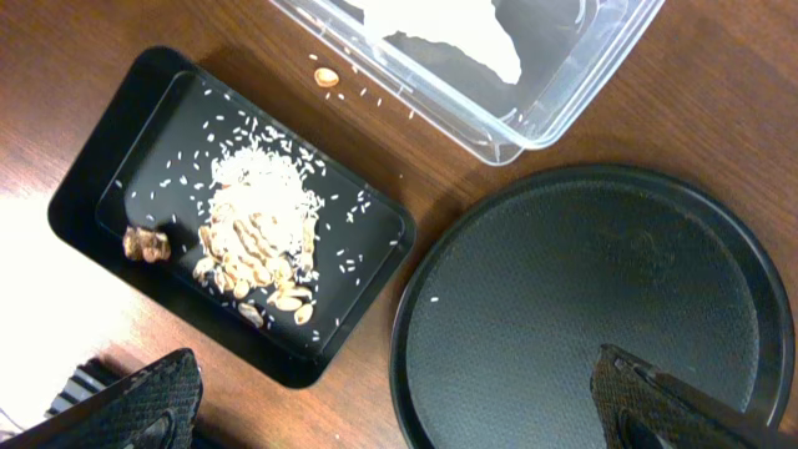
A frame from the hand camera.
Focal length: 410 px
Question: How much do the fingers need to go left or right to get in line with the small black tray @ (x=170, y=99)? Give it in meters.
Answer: Left by 0.209 m

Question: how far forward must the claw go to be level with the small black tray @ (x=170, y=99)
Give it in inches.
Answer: Around 12.1 in

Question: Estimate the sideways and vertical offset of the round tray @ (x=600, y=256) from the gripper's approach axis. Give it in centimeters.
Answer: Right by 18.7 cm and down by 11.9 cm

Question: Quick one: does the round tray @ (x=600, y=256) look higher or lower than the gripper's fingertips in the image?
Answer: Higher

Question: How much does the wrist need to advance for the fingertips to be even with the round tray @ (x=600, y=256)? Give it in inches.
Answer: Around 10.1 in

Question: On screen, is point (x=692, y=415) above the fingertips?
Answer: No

